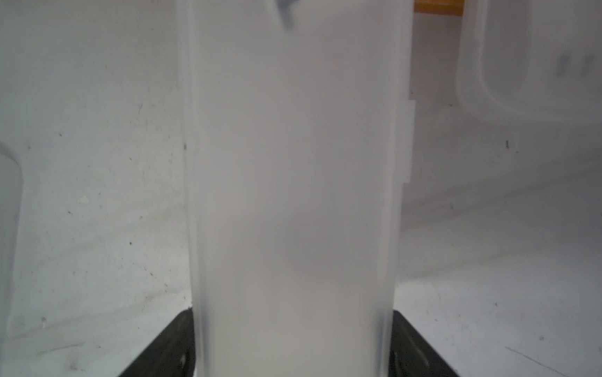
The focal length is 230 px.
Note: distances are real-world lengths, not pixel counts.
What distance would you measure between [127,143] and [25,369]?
0.179 metres

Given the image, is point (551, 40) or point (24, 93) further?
point (24, 93)

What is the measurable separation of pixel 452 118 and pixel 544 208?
74 mm

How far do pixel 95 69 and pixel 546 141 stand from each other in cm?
29.8

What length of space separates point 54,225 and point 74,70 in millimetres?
105

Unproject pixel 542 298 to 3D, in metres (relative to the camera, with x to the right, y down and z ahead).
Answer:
(0.147, 0.063, 0.148)

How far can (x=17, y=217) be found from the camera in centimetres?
16.5

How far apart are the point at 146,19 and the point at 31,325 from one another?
226mm

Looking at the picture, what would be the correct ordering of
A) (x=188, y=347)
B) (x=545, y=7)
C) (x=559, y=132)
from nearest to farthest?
(x=188, y=347) < (x=545, y=7) < (x=559, y=132)

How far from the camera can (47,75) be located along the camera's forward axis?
163 mm

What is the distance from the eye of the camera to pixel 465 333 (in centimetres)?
15.0

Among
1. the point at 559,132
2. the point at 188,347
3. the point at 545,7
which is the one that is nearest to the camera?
the point at 188,347

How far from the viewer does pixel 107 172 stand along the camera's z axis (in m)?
0.161

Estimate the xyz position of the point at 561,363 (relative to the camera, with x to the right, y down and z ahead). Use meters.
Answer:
(0.158, 0.099, 0.148)

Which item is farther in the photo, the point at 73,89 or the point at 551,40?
the point at 73,89

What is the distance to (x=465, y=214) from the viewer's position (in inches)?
5.86

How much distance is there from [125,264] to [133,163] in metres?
0.067

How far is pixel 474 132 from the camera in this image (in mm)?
148

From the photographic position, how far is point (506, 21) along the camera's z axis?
0.354 feet

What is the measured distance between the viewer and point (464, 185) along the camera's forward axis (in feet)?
0.488

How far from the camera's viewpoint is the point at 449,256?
15.0 centimetres

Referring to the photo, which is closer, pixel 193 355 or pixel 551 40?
pixel 193 355

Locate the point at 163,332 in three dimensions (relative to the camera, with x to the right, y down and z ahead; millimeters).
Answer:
(-46, 45, 76)
